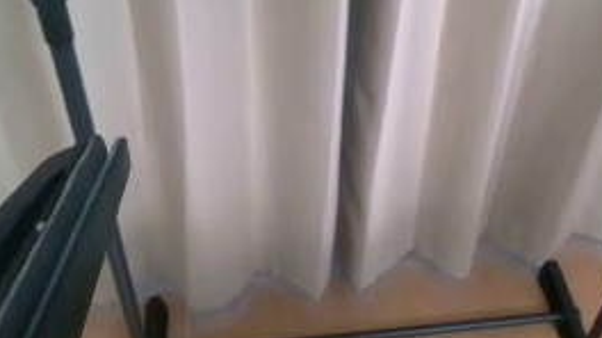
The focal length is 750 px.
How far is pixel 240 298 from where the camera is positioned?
1436 mm

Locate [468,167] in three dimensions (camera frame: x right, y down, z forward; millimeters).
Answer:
(275, -2, 1210)

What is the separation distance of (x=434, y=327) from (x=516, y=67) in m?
0.543

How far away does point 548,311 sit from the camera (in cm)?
139.7

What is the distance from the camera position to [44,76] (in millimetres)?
1030

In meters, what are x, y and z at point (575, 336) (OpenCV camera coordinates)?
(0.503, 0.306, 1.332)

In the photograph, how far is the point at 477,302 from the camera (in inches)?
55.94

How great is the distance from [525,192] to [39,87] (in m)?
0.837

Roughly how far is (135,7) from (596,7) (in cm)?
62.9

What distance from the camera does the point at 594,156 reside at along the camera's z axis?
122.5cm

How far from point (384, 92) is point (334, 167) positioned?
169 mm

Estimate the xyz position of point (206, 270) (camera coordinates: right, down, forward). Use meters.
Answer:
(-0.163, 0.177, 1.310)

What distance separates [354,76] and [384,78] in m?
0.053

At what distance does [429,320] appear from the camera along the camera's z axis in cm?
139.2

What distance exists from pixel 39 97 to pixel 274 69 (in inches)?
12.93

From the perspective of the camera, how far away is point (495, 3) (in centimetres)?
98.4

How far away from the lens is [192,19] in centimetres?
95.3

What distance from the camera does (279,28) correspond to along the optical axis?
101.0cm
